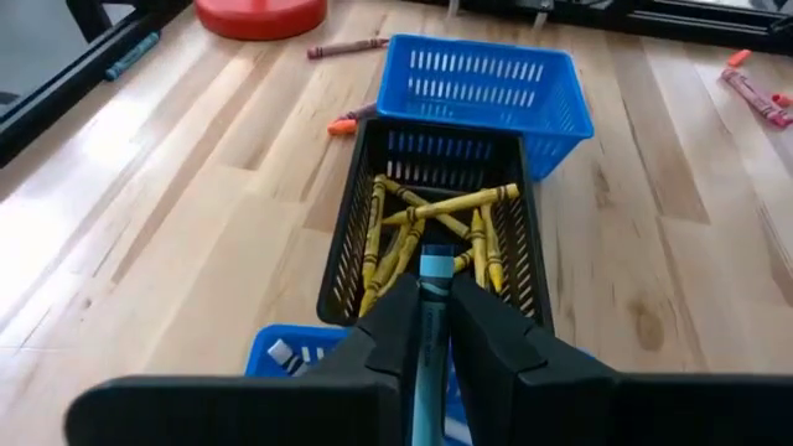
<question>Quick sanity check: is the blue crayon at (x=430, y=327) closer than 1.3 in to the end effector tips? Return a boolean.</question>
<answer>True</answer>
